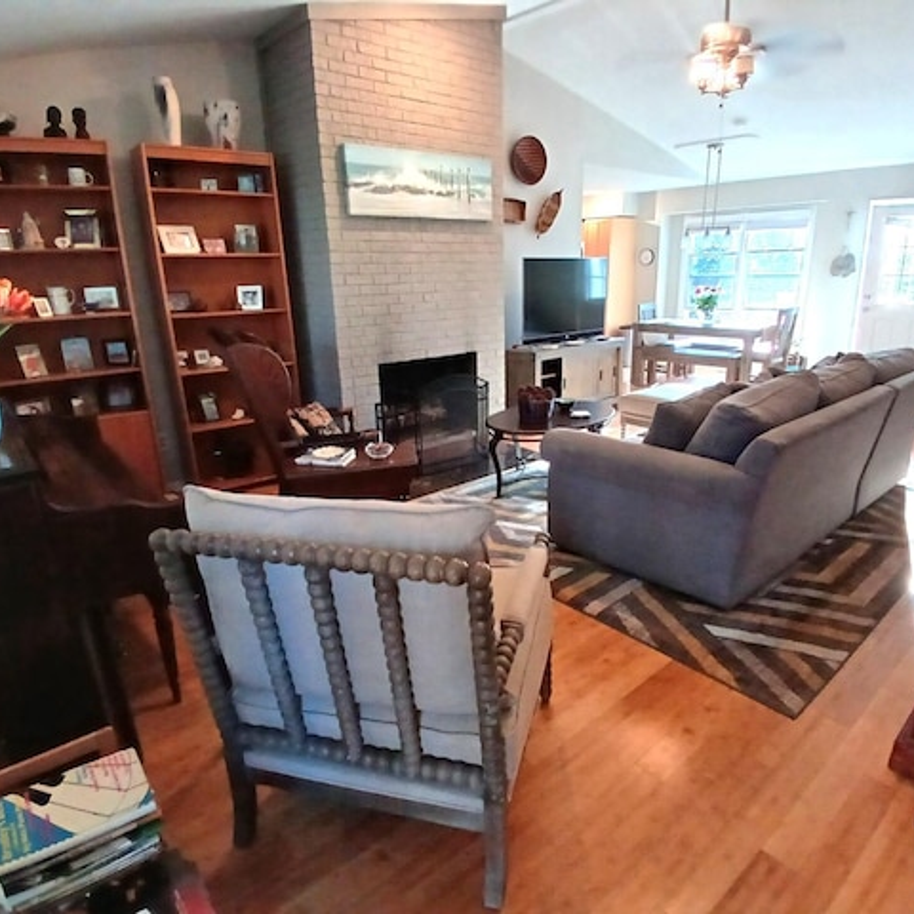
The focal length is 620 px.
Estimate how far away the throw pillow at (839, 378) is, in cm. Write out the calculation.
Edge pixels: (819, 392), (874, 371)
True size ≈ 27.4 cm
Size in pixels = √((874 - 819)² + (392 - 371)²) = 59 px
Depth = focal length · true size / size in pixels = 620 · 27.4 / 59 = 287.9 cm
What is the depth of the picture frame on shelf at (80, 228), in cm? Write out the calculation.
Edge pixels: (82, 208), (82, 248)
True size ≈ 21.8 cm
Size in pixels = 248 - 208 = 40 px
Depth = focal length · true size / size in pixels = 620 · 21.8 / 40 = 337.9 cm
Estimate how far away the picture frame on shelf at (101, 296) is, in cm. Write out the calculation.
Edge pixels: (83, 298), (119, 298)
True size ≈ 20.8 cm
Size in pixels = 119 - 83 = 36 px
Depth = focal length · true size / size in pixels = 620 · 20.8 / 36 = 358.2 cm
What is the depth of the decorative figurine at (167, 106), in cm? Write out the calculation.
Edge pixels: (161, 76), (177, 146)
True size ≈ 40.0 cm
Size in pixels = √((177 - 161)² + (146 - 76)²) = 72 px
Depth = focal length · true size / size in pixels = 620 · 40.0 / 72 = 344.4 cm
